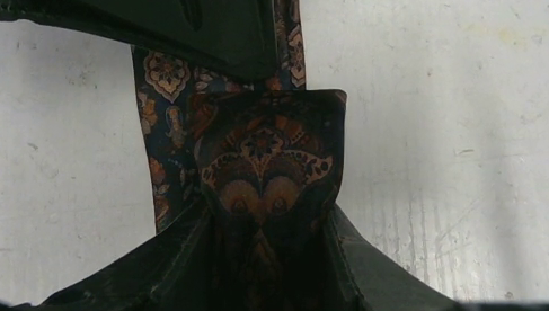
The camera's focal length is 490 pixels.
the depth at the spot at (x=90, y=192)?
164 millimeters
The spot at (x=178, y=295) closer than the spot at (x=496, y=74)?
Yes
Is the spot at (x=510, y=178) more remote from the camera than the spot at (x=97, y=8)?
Yes
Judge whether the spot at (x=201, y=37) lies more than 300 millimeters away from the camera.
No
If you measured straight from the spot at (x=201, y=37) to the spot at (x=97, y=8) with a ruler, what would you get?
29 millimeters
